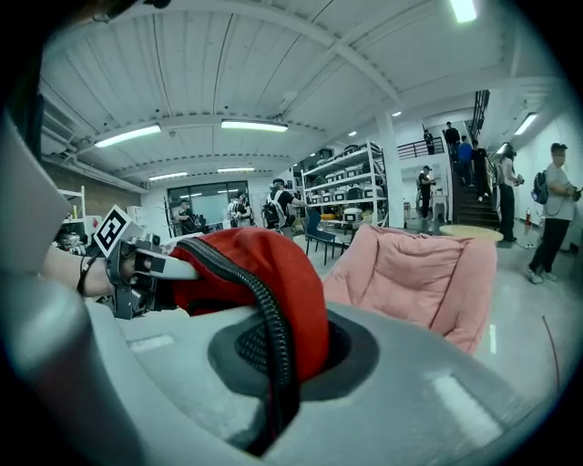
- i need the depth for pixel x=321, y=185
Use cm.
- 309 cm, roughly.
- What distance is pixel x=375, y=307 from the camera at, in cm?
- That's 54 cm.
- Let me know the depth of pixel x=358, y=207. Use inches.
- 105 in or so.
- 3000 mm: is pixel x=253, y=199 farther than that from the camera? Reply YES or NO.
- YES
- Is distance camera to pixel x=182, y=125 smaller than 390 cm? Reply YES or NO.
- YES
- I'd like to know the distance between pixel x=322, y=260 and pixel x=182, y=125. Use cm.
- Estimated: 348 cm.
